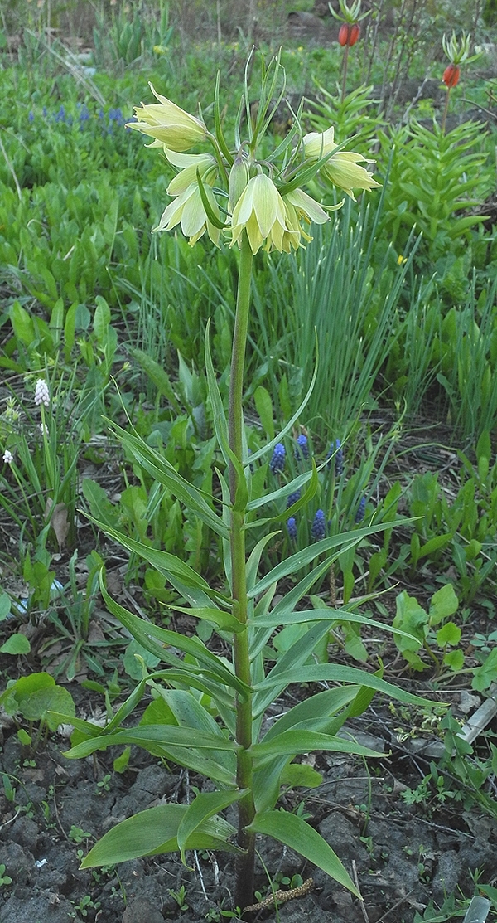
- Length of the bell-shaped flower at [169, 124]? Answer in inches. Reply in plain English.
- Lengthwise, the bell-shaped flower at [169, 124] comes in at around 2.5 in.
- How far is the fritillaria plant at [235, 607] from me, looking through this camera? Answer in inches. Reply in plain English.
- From the viewpoint of this photo, the fritillaria plant at [235, 607] is 46.0 in away.
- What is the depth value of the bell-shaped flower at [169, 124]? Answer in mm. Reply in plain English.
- The estimated depth of the bell-shaped flower at [169, 124] from the camera is 1060 mm.
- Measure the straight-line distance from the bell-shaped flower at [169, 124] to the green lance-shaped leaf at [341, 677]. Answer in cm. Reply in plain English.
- distance from the bell-shaped flower at [169, 124] to the green lance-shaped leaf at [341, 677] is roughly 51.3 cm
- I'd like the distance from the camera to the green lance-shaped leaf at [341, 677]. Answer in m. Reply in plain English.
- From the lens, the green lance-shaped leaf at [341, 677] is about 1.129 m away.
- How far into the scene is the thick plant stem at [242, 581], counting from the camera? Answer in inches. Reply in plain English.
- The thick plant stem at [242, 581] is at a depth of 45.7 in.
